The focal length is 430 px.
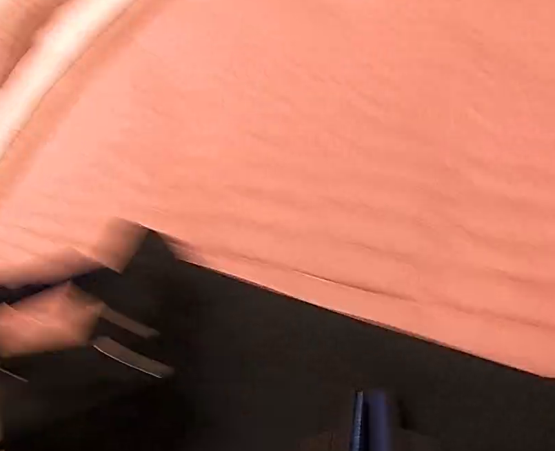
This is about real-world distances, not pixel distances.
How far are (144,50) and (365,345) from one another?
561 millimetres

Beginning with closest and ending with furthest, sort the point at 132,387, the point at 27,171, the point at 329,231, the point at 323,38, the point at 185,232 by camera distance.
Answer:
the point at 132,387
the point at 329,231
the point at 185,232
the point at 323,38
the point at 27,171

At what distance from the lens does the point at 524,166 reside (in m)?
0.179

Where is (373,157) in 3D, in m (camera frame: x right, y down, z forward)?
(0.051, -0.038, 0.225)

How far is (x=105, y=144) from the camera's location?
16.65 inches

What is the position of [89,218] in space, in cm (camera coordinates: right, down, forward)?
(-16.6, -1.1, 34.8)

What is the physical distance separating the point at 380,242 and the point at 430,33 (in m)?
0.186

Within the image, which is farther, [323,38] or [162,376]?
[323,38]

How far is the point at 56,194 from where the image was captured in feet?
1.398

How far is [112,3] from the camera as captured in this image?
78.1cm

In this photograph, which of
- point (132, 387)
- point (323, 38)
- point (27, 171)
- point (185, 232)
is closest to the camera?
point (132, 387)

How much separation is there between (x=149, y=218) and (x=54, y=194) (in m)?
0.216

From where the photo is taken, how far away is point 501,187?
0.179 metres

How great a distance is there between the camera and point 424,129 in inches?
8.71

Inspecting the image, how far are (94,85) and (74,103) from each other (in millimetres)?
44

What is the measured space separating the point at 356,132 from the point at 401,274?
0.102 metres

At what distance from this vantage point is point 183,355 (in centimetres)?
19.5

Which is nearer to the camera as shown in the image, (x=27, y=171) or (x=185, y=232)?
(x=185, y=232)

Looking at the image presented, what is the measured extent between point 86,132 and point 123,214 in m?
0.230

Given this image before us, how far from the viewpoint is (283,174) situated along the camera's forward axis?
0.820 ft

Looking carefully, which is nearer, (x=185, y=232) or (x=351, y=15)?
(x=185, y=232)

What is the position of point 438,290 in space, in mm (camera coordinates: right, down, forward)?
(66, 26, 166)

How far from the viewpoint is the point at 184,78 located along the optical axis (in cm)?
41.8
